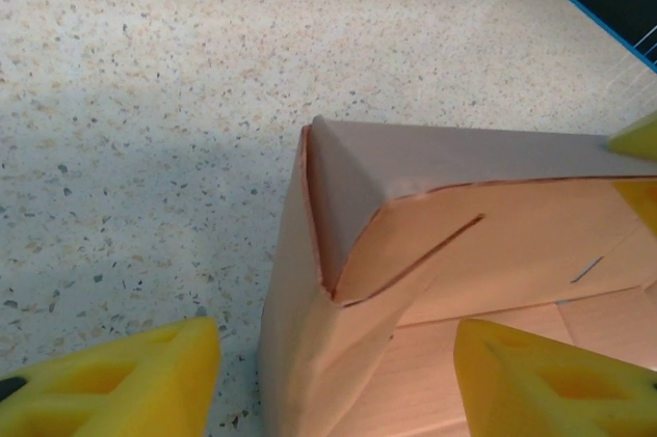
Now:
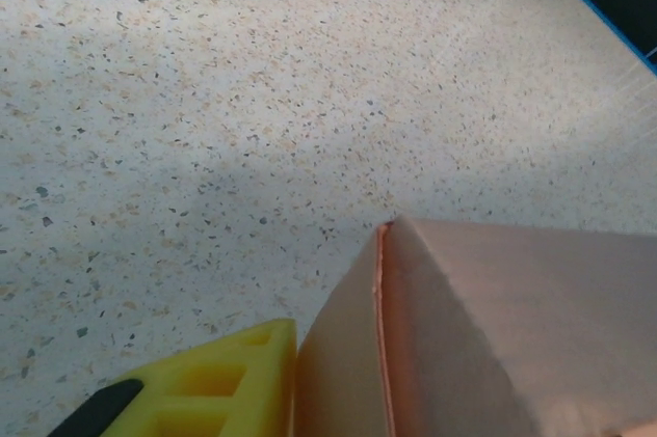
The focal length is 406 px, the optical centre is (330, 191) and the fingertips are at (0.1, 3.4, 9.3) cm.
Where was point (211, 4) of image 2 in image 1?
[205, 16]
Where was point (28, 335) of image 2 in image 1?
[54, 279]
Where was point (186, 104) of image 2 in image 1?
[184, 97]
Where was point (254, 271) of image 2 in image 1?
[246, 232]
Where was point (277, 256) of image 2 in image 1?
[266, 221]
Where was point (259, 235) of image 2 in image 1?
[250, 203]
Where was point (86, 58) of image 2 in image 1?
[97, 63]
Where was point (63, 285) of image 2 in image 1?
[82, 242]
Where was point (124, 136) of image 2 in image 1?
[130, 124]
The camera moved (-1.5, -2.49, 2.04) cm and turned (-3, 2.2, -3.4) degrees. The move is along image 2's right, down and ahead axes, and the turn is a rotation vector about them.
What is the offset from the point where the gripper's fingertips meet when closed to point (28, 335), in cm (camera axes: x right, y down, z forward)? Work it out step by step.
Same point in image 1: (54, 279)
Lens distortion: small
Without the rotation = (54, 279) rotated by (3, -2.2, 3.4) degrees = (29, 242)
Disparity in y = 242 - 335 = -93 px
Pixels from centre = 242 - 191 = 51 px
Depth = (focal length * move down - pixels from centre * move ahead) / disparity = (406 * (-2.49) - 51 * 2.04) / (-93) = (-1010.94 - 104.04) / (-93) = -1114.98 / (-93) = 12.0 cm
Right of the camera ~ -9.1 cm
Down from the camera ~ 4.3 cm
From the fingertips = (right, down, depth) - fingertips = (-9.1, 4.3, 12.0) - (0.1, 3.4, 9.3) = (-9.2, 0.9, 2.7) cm
Would the fingertips close on that exact spot? no
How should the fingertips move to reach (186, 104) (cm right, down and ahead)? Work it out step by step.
Same point in image 1: (184, 97)
Lens distortion: small
Without the rotation = (184, 97) rotated by (3, -2.2, 3.4) degrees = (171, 63)
Disparity in y = 63 - 104 = -41 px
Pixels from centre = 63 - 191 = -128 px
Depth = (focal length * move down - pixels from centre * move ahead) / disparity = (406 * (-2.49) - (-128) * 2.04) / (-41) = (-1010.94 - (-261.12)) / (-41) = -749.82 / (-41) = 18.3 cm
Right of the camera = (x - centre x) * depth / focal length = (186 - 330) * 18.3 / 406 = -6.5 cm
Down from the camera = (y - centre y) * depth / focal length = (104 - 191) * 18.3 / 406 = -3.9 cm
From the fingertips = (right, down, depth) - fingertips = (-6.5, -3.9, 18.3) - (0.1, 3.4, 9.3) = (-6.6, -7.3, 9.0) cm
Would the fingertips close on that exact spot? no
